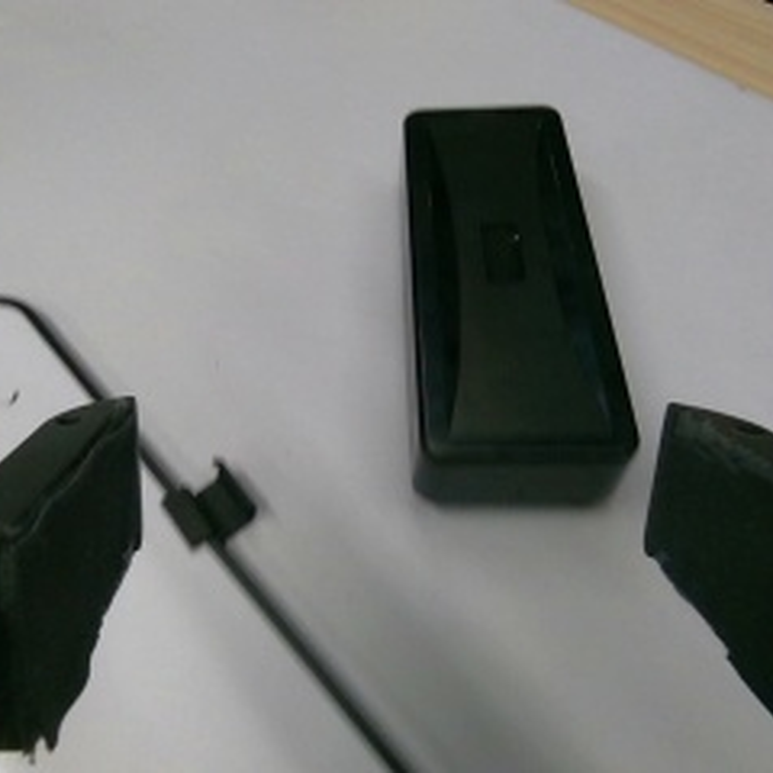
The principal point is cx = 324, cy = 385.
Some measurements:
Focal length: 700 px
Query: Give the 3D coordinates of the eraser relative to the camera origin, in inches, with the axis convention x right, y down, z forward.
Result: (1.9, -0.9, 6.9)
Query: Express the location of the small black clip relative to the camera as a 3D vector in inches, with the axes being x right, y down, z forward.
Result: (-1.2, 1.2, 7.0)
